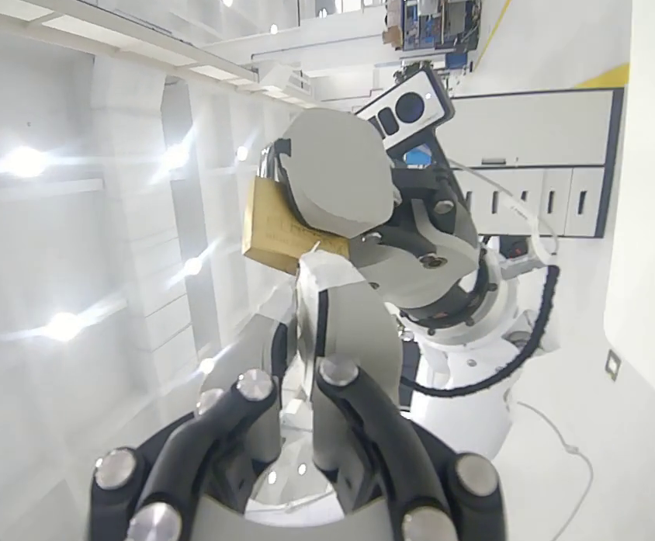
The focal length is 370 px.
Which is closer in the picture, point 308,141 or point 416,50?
point 308,141

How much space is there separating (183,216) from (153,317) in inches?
52.75

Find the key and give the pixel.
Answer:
(315, 249)

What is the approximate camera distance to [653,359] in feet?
1.410

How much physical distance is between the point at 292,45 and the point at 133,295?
3539 millimetres

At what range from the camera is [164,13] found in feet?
10.722

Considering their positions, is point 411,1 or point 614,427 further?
point 411,1

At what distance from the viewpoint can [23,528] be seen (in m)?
2.390

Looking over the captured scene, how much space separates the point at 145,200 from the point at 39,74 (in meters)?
1.312

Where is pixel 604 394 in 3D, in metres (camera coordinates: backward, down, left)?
(-1.895, 0.603, -1.366)

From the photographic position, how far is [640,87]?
1.501 feet

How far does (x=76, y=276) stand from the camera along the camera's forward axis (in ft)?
9.305

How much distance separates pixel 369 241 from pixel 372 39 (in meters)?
5.255

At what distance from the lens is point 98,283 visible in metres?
3.048

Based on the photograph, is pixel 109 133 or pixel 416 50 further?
pixel 416 50

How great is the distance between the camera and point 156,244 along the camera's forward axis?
11.873 feet

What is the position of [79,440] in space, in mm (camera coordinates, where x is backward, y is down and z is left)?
(-2886, 1466, 2114)

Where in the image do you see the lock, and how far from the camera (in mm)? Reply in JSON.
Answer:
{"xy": [280, 230], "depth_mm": 137}

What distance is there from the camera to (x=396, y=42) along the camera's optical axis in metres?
4.612
